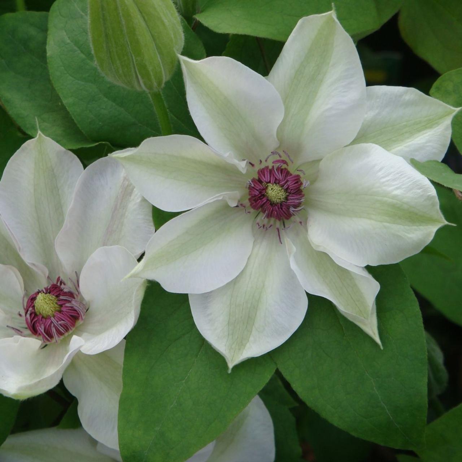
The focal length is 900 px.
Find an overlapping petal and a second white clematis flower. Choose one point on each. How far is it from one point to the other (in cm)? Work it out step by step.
Overlapping petal: pixel (319, 88), depth ≈ 35.4 cm
Second white clematis flower: pixel (287, 190), depth ≈ 37.4 cm
Difference in the image plane ≈ 4.1 cm
Depth difference = 37.4 − 35.4 = 2.0 cm
Straight-line distance = √(difference in the image plane² + depth difference²) = √(4.1² + 2.0²) = 4.6 cm
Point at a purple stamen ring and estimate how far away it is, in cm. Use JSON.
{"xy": [54, 311], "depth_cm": 38.9}
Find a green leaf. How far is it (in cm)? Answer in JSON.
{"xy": [364, 366], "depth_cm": 35.9}
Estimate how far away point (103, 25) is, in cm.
33.8
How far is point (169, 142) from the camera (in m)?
0.352
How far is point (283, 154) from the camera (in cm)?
37.9
